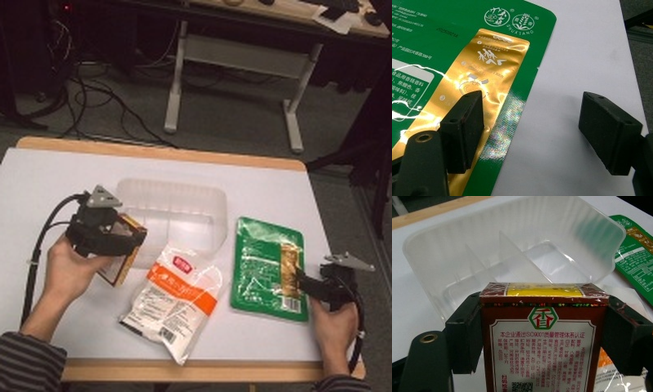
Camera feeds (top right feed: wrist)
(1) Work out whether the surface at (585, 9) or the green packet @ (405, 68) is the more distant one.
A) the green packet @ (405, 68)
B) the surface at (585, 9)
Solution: B)
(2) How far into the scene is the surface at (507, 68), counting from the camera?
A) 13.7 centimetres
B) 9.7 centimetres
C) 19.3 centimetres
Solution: A)
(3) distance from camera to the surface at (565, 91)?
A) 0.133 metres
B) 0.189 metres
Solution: A)
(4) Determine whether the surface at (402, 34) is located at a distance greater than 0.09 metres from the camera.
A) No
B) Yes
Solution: B)
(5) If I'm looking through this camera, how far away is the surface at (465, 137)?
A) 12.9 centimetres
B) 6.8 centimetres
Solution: B)
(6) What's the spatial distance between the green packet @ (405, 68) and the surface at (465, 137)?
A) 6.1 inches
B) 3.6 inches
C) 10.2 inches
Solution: B)
